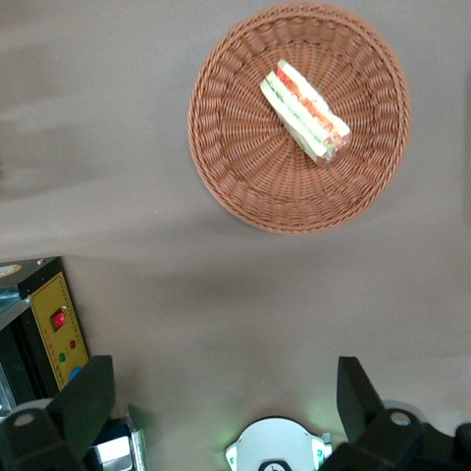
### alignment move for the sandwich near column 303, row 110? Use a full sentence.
The alignment correction needed for the sandwich near column 303, row 110 in the tool frame is 7.1 centimeters to the right and 15.8 centimeters up.

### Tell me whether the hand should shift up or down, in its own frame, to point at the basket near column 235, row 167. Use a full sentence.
In the gripper frame, pointing straight at the basket near column 235, row 167 requires the gripper to move up.

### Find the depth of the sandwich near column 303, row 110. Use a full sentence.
The depth of the sandwich near column 303, row 110 is 45.9 centimeters.

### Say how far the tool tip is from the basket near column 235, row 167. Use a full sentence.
The separation between the fingertips and the basket near column 235, row 167 measures 43.0 centimeters.

